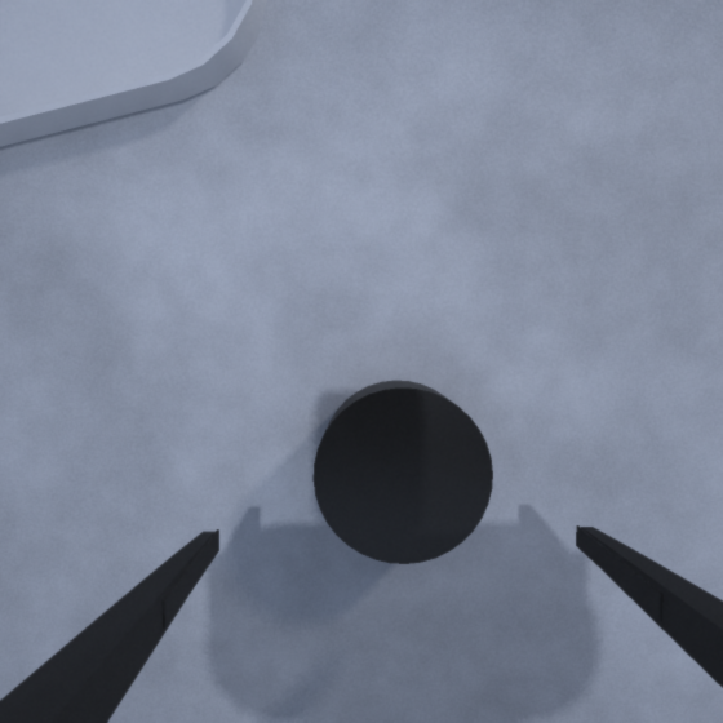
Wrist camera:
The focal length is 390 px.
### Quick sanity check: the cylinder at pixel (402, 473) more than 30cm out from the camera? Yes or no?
No

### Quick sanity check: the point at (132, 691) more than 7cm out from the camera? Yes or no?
Yes

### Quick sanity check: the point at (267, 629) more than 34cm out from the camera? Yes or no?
No

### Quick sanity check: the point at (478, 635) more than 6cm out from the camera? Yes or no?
Yes

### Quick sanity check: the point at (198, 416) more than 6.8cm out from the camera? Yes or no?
Yes

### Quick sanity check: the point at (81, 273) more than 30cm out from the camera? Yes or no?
No

